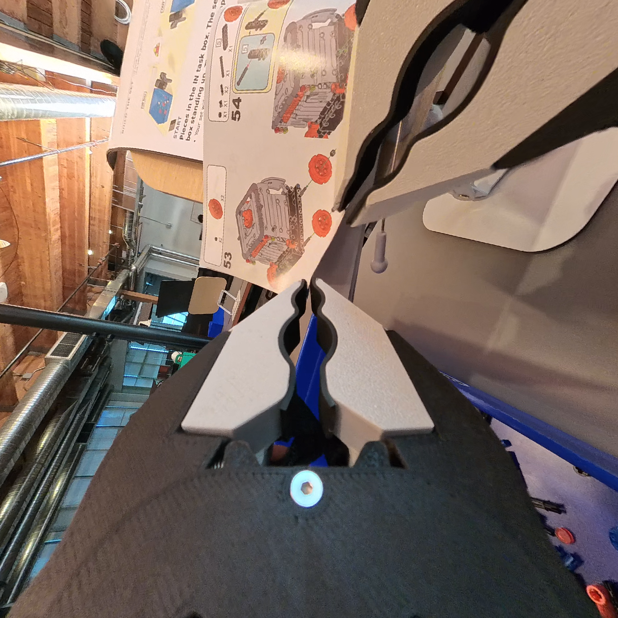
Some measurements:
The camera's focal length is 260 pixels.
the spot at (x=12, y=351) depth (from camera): 148 in
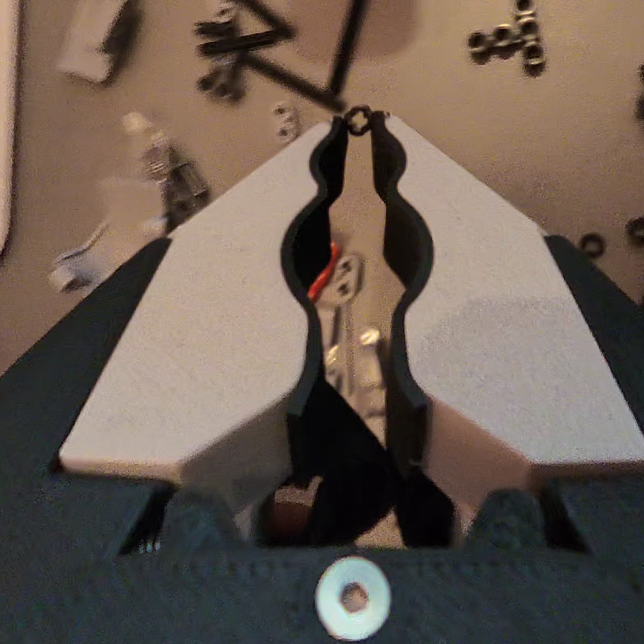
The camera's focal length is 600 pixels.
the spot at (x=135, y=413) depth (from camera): 3 in
